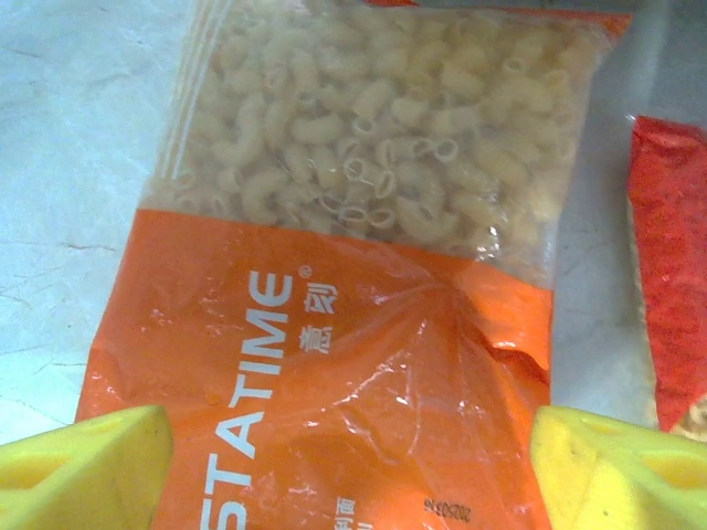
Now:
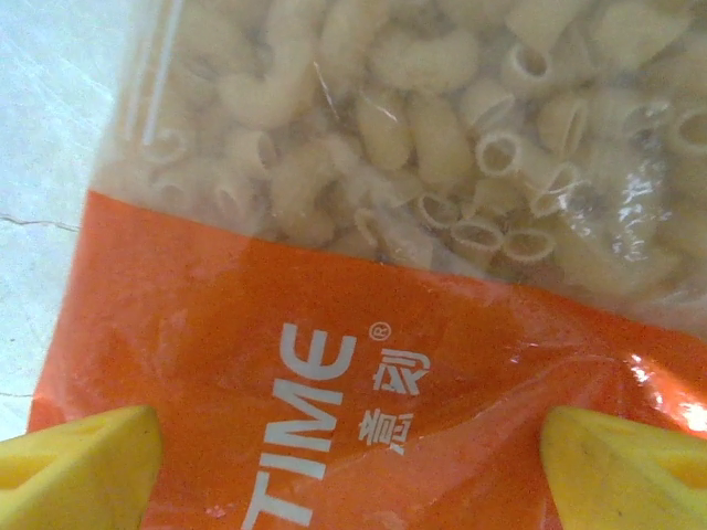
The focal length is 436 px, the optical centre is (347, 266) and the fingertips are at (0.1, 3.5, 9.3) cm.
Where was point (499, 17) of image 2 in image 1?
[348, 106]
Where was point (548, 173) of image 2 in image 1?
[380, 176]
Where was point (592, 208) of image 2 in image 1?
[408, 194]
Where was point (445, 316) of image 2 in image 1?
[341, 260]
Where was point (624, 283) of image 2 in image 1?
[436, 234]
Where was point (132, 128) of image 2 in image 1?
[165, 171]
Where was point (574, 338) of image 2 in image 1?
[418, 271]
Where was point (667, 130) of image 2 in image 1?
[433, 152]
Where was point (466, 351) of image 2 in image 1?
[357, 283]
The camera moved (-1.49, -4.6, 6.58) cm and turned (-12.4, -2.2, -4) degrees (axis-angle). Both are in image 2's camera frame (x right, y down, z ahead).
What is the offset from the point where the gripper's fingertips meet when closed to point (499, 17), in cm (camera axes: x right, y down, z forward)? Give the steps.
In image 1: (348, 106)
Lens distortion: small
With the camera's turn undone = (348, 106) rotated by (12.4, 2.2, 4) degrees = (382, -11)
Parallax in x = 382 - 499 = -117 px
Pixels from centre = 382 - 347 = 35 px
Depth = (focal length * move right - pixels from centre * move ahead) / parallax = (436 * (-1.49) - 35 * 6.58) / (-117) = (-649.64 - 230.3) / (-117) = -879.94 / (-117) = 7.5 cm
Right of the camera = (x - centre x) * depth / focal length = (499 - 347) * 7.5 / 436 = 2.6 cm
Down from the camera = (y - centre y) * depth / focal length = (17 - 266) * 7.5 / 436 = -4.3 cm
Offset = (right, down, depth) - fingertips = (2.6, -4.3, 7.5) - (0.1, 3.5, 9.3) = (2.5, -7.8, -1.8) cm
Between the fingers? no
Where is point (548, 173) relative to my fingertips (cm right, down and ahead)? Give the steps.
In image 1: (380, 176)
Lens distortion: small
With the camera's turn undone = (380, 176) rotated by (12.4, 2.2, 4) degrees = (410, 74)
Parallax in x = 410 - 548 = -138 px
Pixels from centre = 410 - 347 = 63 px
Depth = (focal length * move right - pixels from centre * move ahead) / parallax = (436 * (-1.49) - 63 * 6.58) / (-138) = (-649.64 - 414.54) / (-138) = -1064.18 / (-138) = 7.7 cm
Right of the camera = (x - centre x) * depth / focal length = (548 - 347) * 7.7 / 436 = 3.5 cm
Down from the camera = (y - centre y) * depth / focal length = (173 - 266) * 7.7 / 436 = -1.6 cm
Offset = (right, down, depth) - fingertips = (3.5, -1.6, 7.7) - (0.1, 3.5, 9.3) = (3.4, -5.1, -1.6) cm
Between the fingers? no
